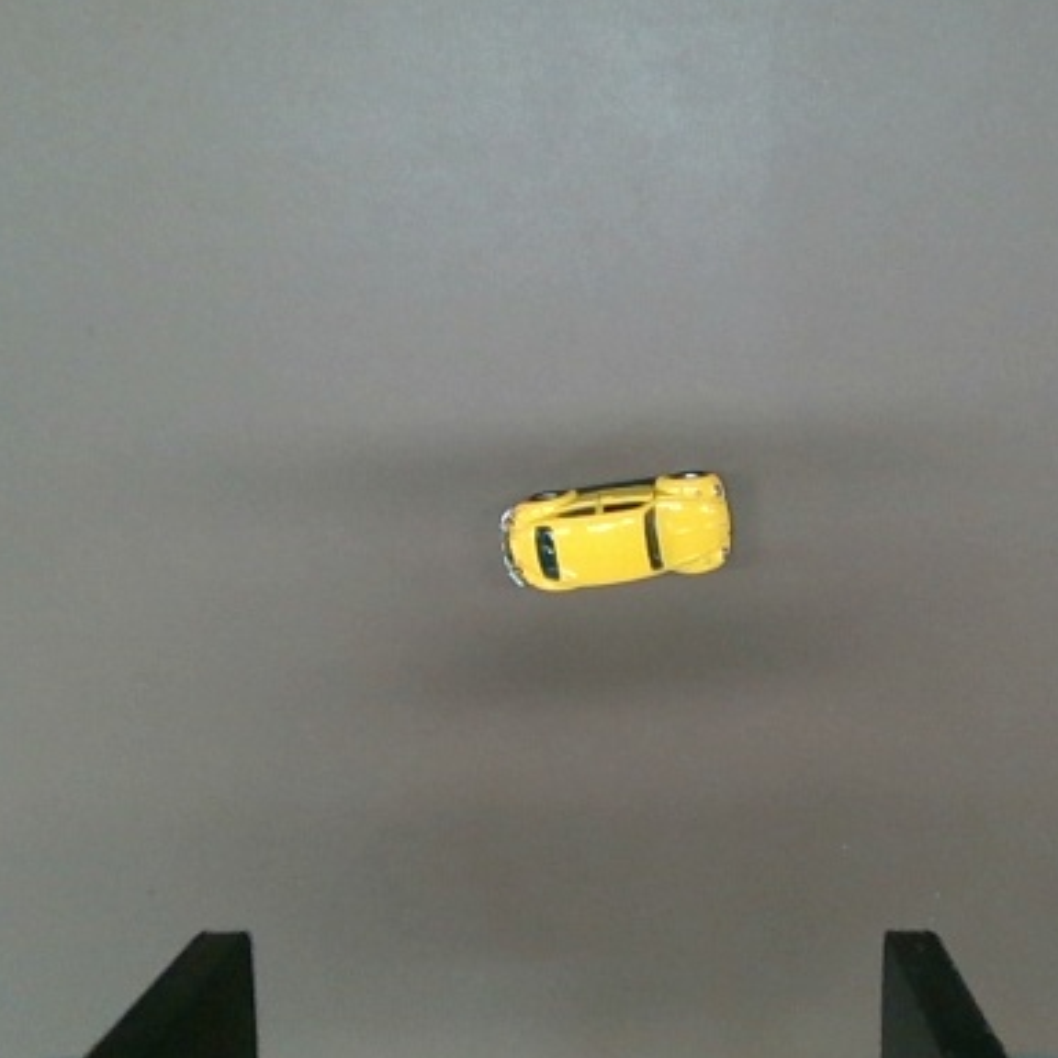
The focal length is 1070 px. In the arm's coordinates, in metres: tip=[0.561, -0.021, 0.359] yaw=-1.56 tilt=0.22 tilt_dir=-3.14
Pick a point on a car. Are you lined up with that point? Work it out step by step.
Car: at (621, 533)
Going straight down, the gripper lands at: (617, 443)
Gap right in the picture ≈ 0.003 m
Gap up in the picture ≈ -0.034 m
Picture right, in the arm's axes = (cos(yaw), sin(yaw)) = (cos(-1.56), sin(-1.56)) = (0.011, -1.000)
Picture up, in the arm's axes = (-sin(yaw), cos(yaw)) = (1.000, 0.011)
Move = gap right · picture right + gap up · picture up = 0.003 · (0.011, -1.000) + (-0.034) · (1.000, 0.011) = (-0.034, -0.003) m
Goal = tip + move = (0.561, -0.021) + (-0.034, -0.003) = (0.527, -0.024) m
Distance to move = √((-0.034)² + (-0.003)²) = 0.034 m
Lined up (within 0.02 m)? 0.034 ≥ 0.02, so no
